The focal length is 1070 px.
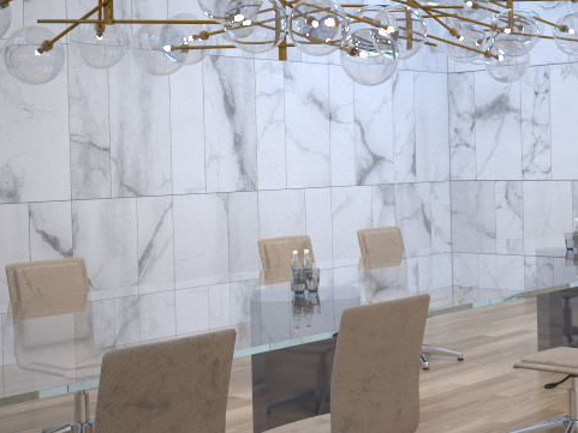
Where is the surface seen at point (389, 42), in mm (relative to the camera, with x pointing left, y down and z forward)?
(-472, -819, 4962)

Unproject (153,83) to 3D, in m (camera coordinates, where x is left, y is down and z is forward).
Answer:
(1.16, -1.15, 9.30)

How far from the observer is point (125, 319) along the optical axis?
4864 mm

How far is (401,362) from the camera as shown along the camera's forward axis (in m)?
4.10

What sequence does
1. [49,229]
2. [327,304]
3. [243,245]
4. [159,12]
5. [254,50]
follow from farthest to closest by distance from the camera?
1. [243,245]
2. [159,12]
3. [49,229]
4. [327,304]
5. [254,50]

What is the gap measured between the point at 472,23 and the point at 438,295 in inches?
78.5

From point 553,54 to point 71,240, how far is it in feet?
18.0

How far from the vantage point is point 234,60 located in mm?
9930

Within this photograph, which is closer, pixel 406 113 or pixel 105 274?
pixel 105 274

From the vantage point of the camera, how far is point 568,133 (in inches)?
435

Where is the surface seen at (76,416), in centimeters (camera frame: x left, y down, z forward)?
(114, 108, 599)

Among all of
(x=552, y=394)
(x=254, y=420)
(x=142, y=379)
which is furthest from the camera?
(x=552, y=394)

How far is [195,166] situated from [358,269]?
331 cm

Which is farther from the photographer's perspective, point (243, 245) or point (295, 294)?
point (243, 245)

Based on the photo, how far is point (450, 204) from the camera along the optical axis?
482 inches

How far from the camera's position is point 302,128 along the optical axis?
10.5m

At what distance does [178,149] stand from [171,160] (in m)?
0.12

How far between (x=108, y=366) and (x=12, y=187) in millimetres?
5544

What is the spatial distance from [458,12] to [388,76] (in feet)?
5.13

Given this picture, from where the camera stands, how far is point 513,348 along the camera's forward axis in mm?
8320

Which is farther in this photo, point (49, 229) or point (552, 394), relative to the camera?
point (49, 229)

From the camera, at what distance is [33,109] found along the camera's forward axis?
8516 mm

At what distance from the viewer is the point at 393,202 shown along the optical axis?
455 inches
